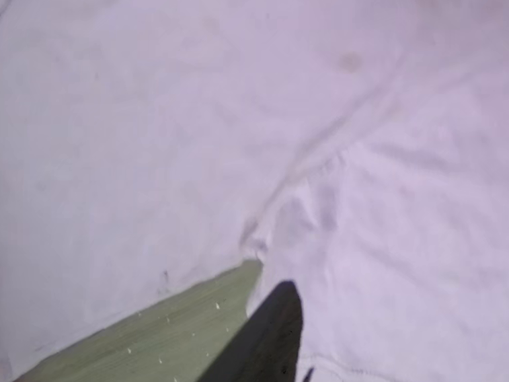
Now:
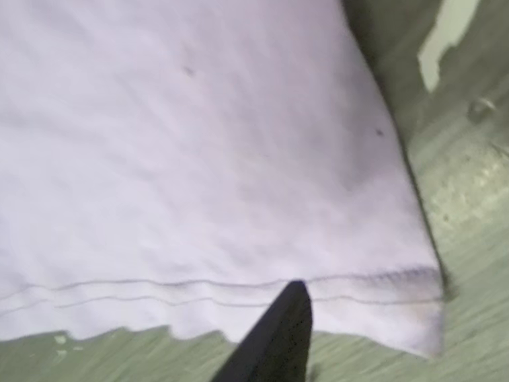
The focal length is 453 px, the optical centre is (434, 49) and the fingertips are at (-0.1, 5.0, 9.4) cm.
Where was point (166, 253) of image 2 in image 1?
[452, 381]
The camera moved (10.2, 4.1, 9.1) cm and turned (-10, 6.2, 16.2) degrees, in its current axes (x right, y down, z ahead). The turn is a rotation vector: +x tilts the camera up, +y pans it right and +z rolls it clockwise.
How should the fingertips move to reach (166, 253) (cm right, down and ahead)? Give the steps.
Match in image 1: (452, 381)
Lens distortion: small
Corrected for the turn = (452, 381) rotated by (10, -6.2, -16.2) degrees = (476, 262)
Parallax in x = 476 - 166 = 310 px
Pixels from centre = 476 - 434 = 42 px
Depth = (focal length * move right - pixels from centre * move ahead) / parallax = (453 * 10.2 - 42 * 9.1) / 310 = (4620.6 - 382.2) / 310 = 4238.4 / 310 = 13.7 cm
Right of the camera: about -8.1 cm
Down from the camera: about 5.8 cm
Offset = (right, down, depth) - fingertips = (-8.1, 5.8, 13.7) - (-0.1, 5.0, 9.4) = (-8.0, 0.8, 4.3) cm
Between the fingers? no
